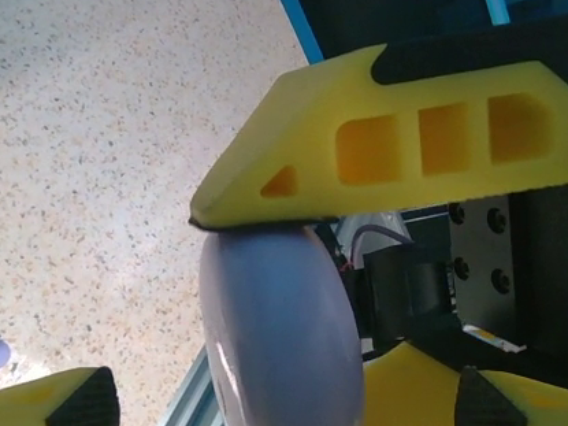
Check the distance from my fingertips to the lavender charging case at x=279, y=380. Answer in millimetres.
about 19 mm
